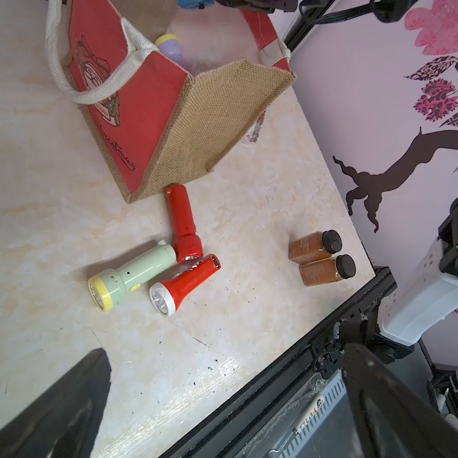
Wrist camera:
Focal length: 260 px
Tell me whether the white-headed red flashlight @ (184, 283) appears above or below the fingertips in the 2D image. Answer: Above.
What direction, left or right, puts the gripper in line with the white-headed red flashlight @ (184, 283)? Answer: left
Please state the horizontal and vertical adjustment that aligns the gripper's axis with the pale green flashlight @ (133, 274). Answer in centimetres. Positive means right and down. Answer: [-12.3, 13.0]
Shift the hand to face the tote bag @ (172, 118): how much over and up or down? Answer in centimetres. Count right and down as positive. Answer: [-5.5, -5.5]
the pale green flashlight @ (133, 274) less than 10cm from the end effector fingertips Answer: No.
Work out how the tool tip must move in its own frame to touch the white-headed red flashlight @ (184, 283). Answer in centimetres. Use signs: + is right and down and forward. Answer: [-5.9, 16.0, 23.6]
